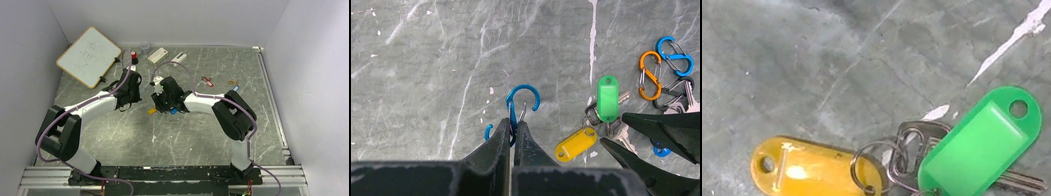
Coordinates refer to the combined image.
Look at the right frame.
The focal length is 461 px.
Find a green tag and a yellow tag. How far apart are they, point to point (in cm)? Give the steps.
Green tag: at (978, 150), depth ≈ 15.3 cm
Yellow tag: at (810, 177), depth ≈ 16.1 cm
Gap in the image plane ≈ 5.8 cm
Depth gap = 16.1 - 15.3 = 0.8 cm
Total distance = √(gap in the image plane² + depth gap²) = √(5.8² + 0.8²) = 5.9 cm
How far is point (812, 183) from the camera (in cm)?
16.1
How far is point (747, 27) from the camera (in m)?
0.162
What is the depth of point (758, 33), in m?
0.162
